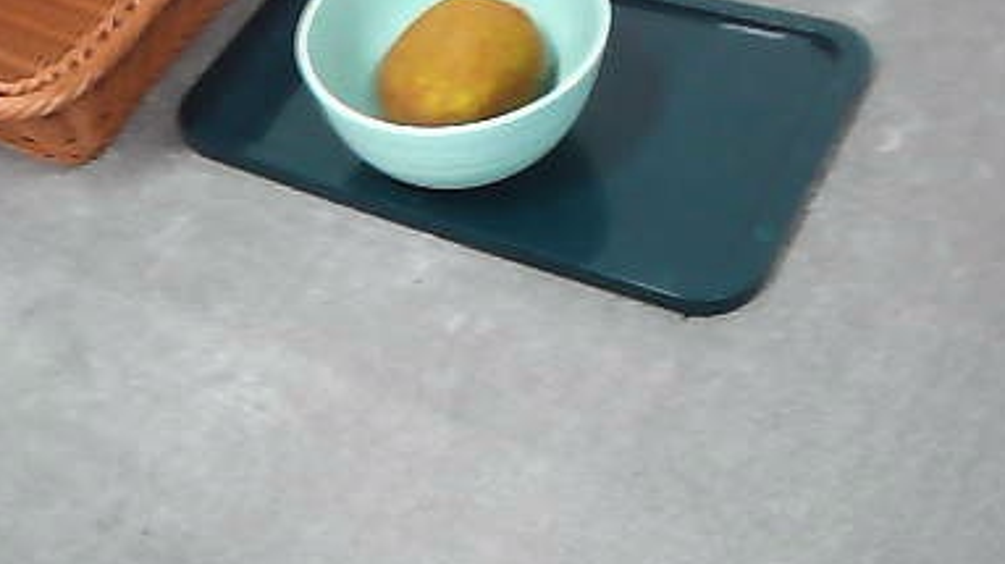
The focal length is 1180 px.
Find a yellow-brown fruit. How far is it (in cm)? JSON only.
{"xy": [463, 59], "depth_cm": 45.9}
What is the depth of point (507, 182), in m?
0.48
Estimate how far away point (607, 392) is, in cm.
42.6
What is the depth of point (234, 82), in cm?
53.9
